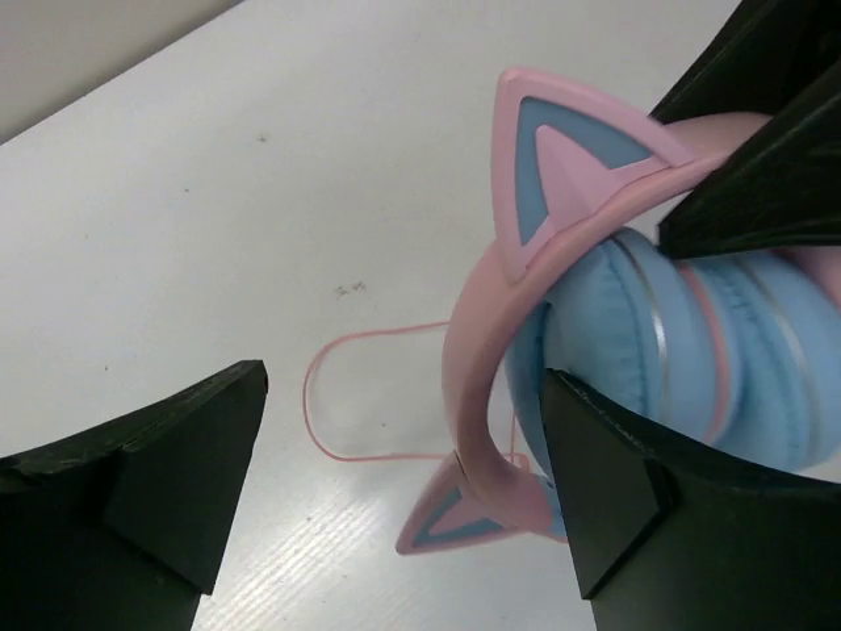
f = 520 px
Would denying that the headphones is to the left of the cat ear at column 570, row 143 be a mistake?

no

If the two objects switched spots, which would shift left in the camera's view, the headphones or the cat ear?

the headphones

